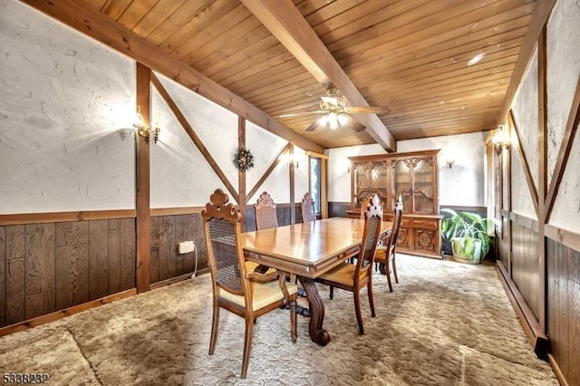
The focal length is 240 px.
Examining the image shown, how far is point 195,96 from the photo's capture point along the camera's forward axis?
3.58 meters

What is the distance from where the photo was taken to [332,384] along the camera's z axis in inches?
59.3

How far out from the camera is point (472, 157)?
4.52 m

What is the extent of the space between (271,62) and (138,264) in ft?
9.81

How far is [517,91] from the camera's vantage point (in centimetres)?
276

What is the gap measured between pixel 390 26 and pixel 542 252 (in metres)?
2.31

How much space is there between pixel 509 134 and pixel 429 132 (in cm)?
172

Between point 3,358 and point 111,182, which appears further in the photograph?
point 111,182

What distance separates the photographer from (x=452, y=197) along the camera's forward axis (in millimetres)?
4727

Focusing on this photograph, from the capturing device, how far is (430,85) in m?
3.22

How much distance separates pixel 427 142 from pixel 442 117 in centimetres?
95

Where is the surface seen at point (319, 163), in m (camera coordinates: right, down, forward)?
(0.76, -0.76, 6.29)

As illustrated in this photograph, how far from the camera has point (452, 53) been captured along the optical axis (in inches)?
102

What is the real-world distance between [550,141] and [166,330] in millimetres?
3364

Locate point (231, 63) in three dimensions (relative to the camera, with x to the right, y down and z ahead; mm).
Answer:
(-764, -1688, 3191)

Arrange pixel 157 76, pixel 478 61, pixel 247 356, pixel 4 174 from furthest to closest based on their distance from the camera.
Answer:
pixel 157 76 > pixel 478 61 > pixel 4 174 > pixel 247 356

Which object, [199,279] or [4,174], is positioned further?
[199,279]

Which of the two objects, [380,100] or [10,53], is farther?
[380,100]

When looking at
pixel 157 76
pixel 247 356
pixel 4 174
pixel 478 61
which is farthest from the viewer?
pixel 157 76

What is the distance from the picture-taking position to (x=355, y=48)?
105 inches

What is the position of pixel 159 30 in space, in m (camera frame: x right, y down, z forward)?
(-1.46, -1.82, 2.74)

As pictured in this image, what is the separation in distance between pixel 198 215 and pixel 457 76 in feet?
12.8

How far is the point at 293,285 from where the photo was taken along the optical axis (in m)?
1.93
